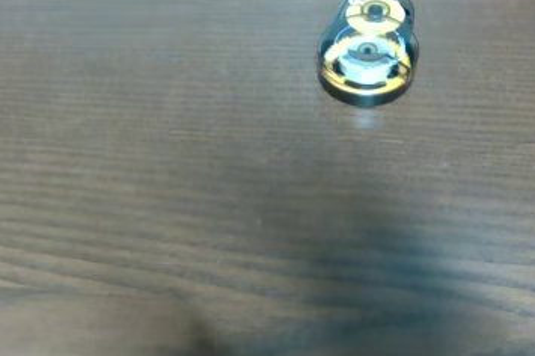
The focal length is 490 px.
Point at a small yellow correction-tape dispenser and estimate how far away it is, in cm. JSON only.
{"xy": [366, 44], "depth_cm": 22.7}
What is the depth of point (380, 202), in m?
0.20
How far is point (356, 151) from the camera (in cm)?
21.6
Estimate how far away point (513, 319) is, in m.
0.17
